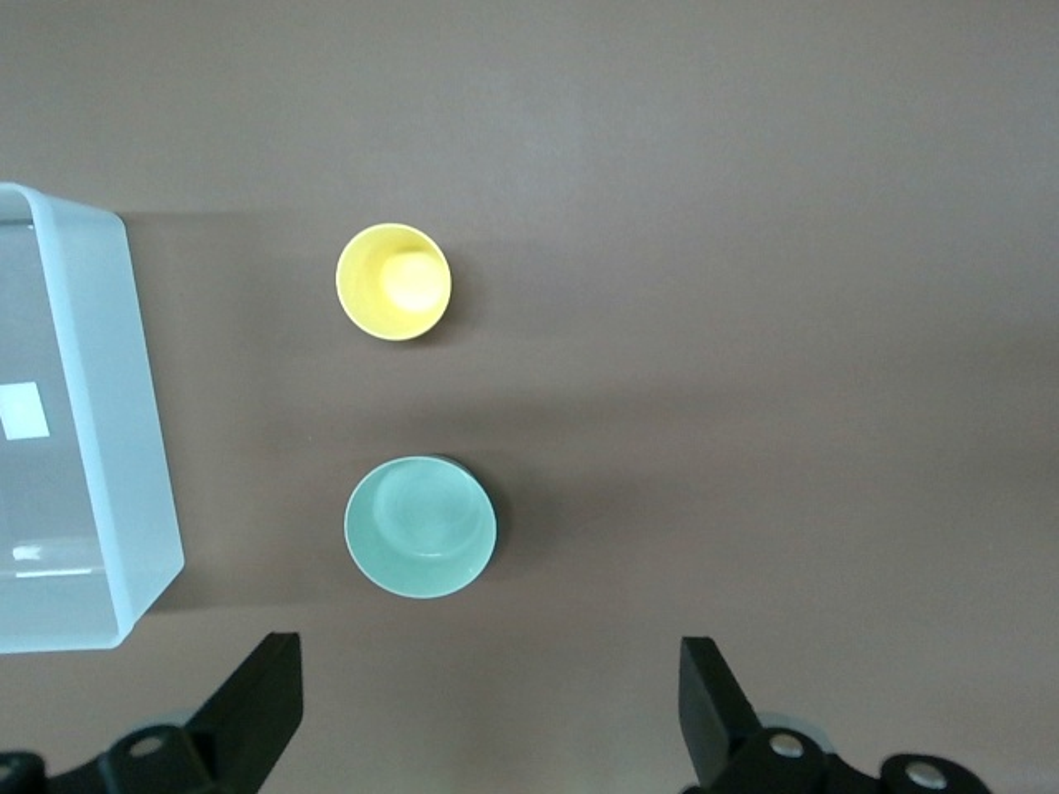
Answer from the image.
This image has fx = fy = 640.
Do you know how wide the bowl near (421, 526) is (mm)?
124 millimeters
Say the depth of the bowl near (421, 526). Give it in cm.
55.4 centimeters
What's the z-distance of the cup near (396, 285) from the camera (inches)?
19.7 inches
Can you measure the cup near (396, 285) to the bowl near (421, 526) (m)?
0.206 meters
